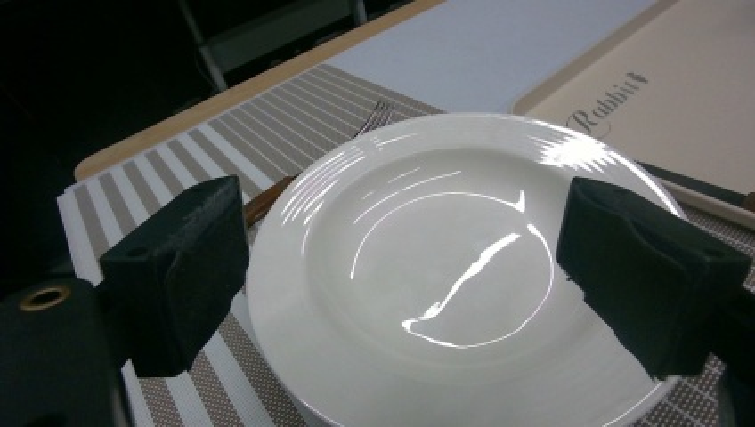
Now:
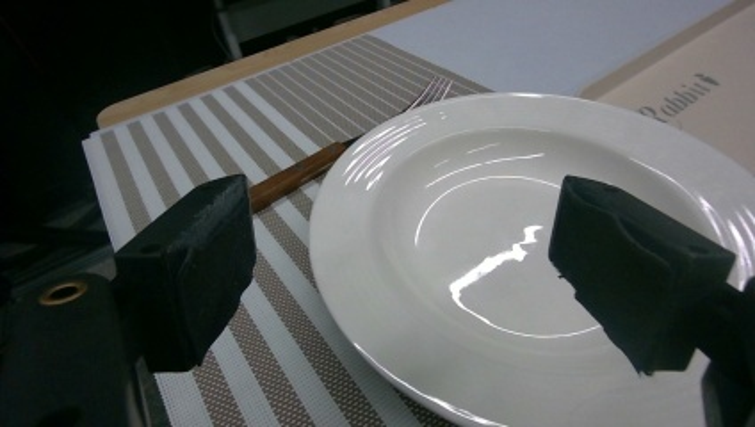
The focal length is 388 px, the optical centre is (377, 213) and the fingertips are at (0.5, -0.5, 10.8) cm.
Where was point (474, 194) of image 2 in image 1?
[415, 215]
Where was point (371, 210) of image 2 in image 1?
[308, 245]
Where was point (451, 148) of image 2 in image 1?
[389, 172]
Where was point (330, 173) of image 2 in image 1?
[270, 213]
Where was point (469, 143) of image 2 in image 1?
[406, 165]
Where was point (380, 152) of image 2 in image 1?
[321, 183]
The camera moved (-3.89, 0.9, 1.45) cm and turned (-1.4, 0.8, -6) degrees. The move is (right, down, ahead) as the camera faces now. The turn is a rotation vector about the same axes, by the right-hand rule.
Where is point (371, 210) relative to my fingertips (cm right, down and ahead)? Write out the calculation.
Same point in image 1: (308, 245)
Lens distortion: small
Without the rotation = (308, 245) rotated by (1.4, -0.8, 6) degrees = (300, 228)
Parallax in x = 300 - 371 = -71 px
Pixels from centre = 300 - 377 = -77 px
Depth = (focal length × move right - pixels from centre × move ahead) / parallax = (388 × (-3.89) - (-77) × 1.45) / (-71) = (-1509.32 - (-111.65)) / (-71) = -1397.67 / (-71) = 19.7 cm
Right of the camera = (x - centre x) × depth / focal length = (371 - 377) × 19.7 / 388 = -0.3 cm
Down from the camera = (y - centre y) × depth / focal length = (210 - 213) × 19.7 / 388 = -0.2 cm
From the fingertips = (right, down, depth) - fingertips = (-0.3, -0.2, 19.7) - (0.5, -0.5, 10.8) = (-0.8, 0.3, 8.9) cm
Between the fingers? no
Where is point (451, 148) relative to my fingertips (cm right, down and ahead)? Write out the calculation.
Same point in image 1: (389, 172)
Lens distortion: small
Without the rotation = (389, 172) rotated by (1.4, -0.8, 6) degrees = (388, 164)
Parallax in x = 388 - 451 = -63 px
Pixels from centre = 388 - 377 = 11 px
Depth = (focal length × move right - pixels from centre × move ahead) / parallax = (388 × (-3.89) - 11 × 1.45) / (-63) = (-1509.32 - 15.95) / (-63) = -1525.27 / (-63) = 24.2 cm
Right of the camera = (x - centre x) × depth / focal length = (451 - 377) × 24.2 / 388 = 4.6 cm
Down from the camera = (y - centre y) × depth / focal length = (148 - 213) × 24.2 / 388 = -4.1 cm
From the fingertips = (right, down, depth) - fingertips = (4.6, -4.1, 24.2) - (0.5, -0.5, 10.8) = (4.1, -3.6, 13.4) cm
Between the fingers? no
